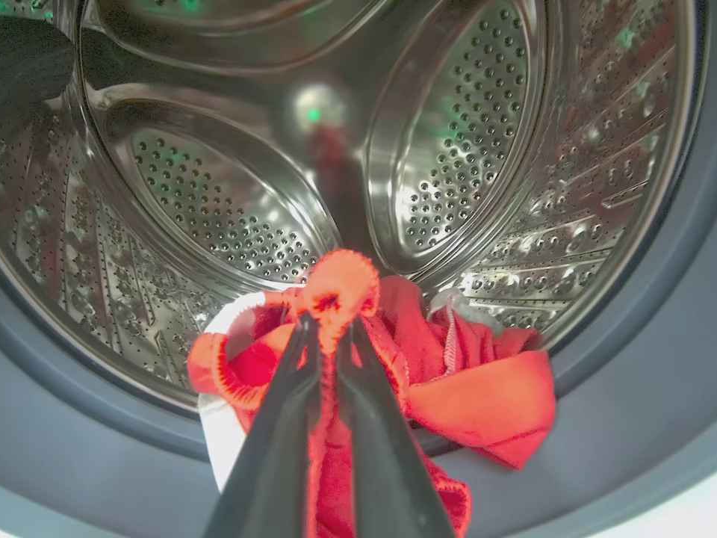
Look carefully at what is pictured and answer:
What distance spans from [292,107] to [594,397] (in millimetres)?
362

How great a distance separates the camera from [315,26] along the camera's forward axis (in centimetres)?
34.9

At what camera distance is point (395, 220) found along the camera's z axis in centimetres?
45.1

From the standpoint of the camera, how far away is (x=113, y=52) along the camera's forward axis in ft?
1.139

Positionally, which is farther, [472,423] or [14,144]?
[14,144]

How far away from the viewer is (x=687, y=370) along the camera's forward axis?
0.441 ft

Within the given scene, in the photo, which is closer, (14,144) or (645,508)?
(645,508)

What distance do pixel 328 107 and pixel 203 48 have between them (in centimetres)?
13.5

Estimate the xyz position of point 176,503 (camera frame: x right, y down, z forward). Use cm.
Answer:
(-8.8, 11.5, 16.3)

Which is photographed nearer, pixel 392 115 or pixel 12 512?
pixel 12 512

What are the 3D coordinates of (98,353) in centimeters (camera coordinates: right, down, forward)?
(-15.0, 4.9, 19.5)

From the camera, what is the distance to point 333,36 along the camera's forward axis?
1.164 feet

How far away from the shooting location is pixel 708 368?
0.127 m

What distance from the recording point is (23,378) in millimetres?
146

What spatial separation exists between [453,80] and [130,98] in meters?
0.337

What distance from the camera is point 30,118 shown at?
29.3 centimetres

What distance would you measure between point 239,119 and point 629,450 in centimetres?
41.2
